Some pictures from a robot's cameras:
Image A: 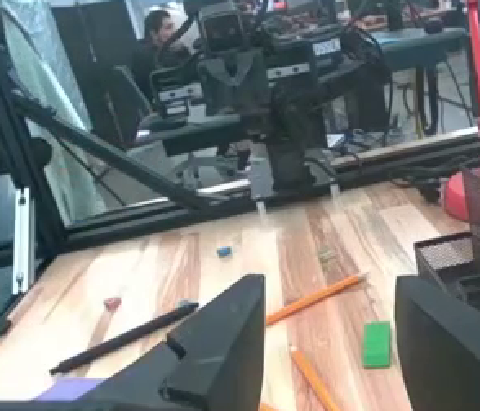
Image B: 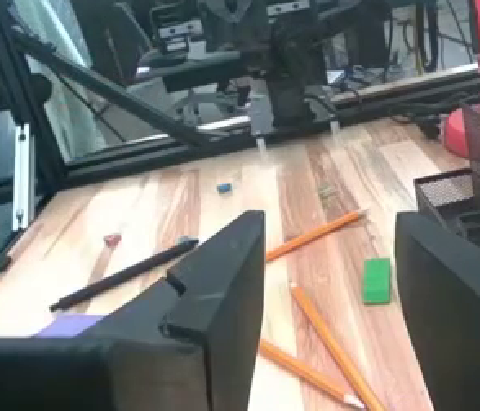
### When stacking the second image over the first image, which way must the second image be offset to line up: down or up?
Down.

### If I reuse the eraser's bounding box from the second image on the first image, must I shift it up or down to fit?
Down.

